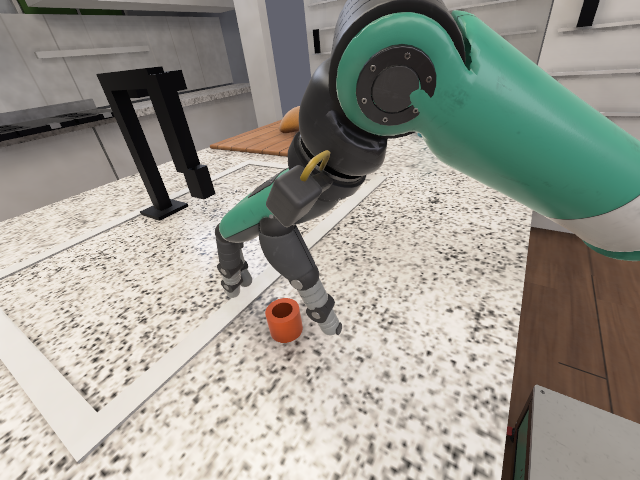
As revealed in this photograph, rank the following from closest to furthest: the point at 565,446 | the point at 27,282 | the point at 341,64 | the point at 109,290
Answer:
the point at 341,64 → the point at 109,290 → the point at 27,282 → the point at 565,446

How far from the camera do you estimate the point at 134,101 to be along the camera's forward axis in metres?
3.449

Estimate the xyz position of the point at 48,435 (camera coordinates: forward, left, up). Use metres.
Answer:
(0.299, 0.271, -0.195)

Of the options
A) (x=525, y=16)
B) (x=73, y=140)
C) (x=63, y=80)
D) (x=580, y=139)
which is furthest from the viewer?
(x=63, y=80)

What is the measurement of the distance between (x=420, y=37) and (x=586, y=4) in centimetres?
203.6

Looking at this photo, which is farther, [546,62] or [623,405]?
[546,62]

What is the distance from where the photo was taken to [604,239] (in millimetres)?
240

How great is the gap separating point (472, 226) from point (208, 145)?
358.2 cm

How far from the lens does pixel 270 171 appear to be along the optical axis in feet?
3.004

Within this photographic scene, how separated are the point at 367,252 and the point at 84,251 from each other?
0.566 m

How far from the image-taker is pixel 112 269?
0.542m

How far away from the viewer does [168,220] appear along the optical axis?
2.271ft

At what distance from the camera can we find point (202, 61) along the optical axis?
392.4 centimetres

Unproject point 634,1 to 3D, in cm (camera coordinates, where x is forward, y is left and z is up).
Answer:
(138.3, -145.1, 110.1)

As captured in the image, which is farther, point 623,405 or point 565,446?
point 623,405

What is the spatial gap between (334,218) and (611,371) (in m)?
1.448

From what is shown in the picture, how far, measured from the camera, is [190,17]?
12.046 feet

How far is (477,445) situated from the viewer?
0.842 ft

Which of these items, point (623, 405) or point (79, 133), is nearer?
point (623, 405)

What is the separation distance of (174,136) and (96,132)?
2.769 metres

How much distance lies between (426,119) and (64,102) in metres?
3.876

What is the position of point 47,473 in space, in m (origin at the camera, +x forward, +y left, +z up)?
(0.270, 0.246, -0.211)

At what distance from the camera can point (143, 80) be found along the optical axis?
51.1 centimetres
